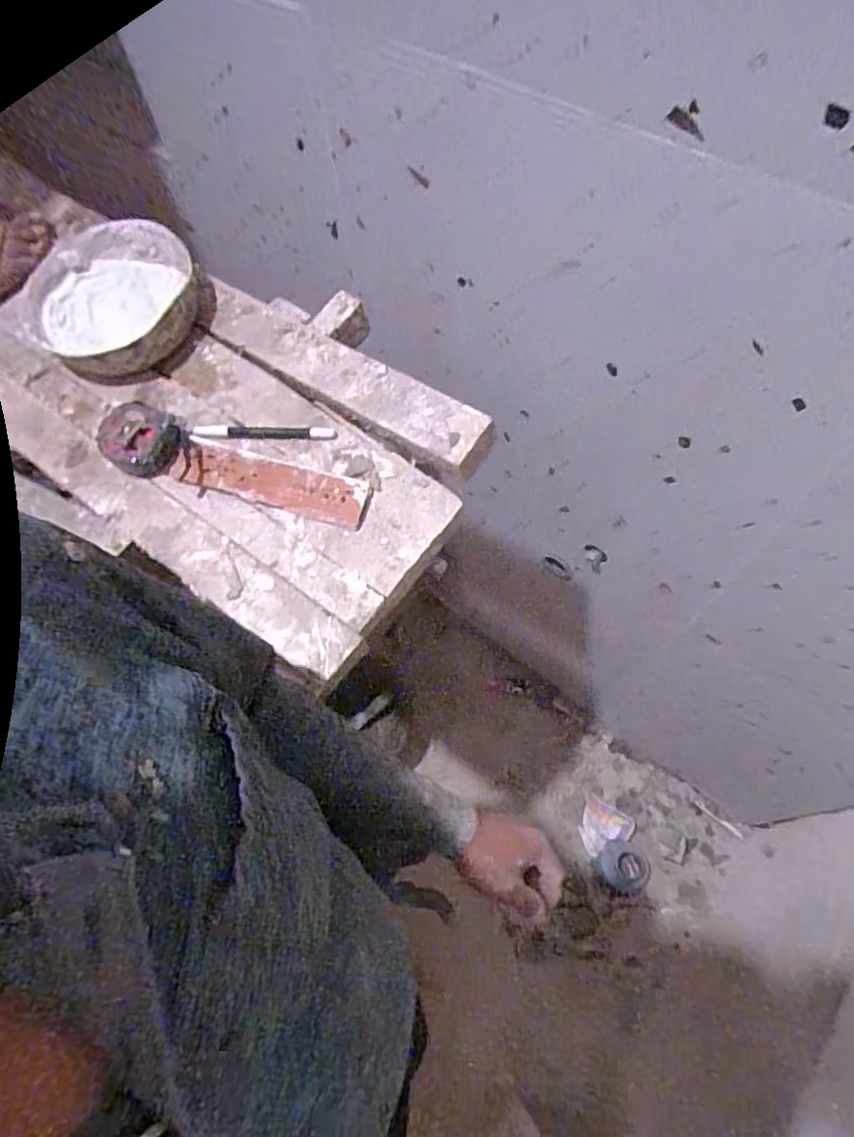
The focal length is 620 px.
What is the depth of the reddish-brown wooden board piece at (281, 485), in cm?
59.7
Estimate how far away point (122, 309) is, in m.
0.650
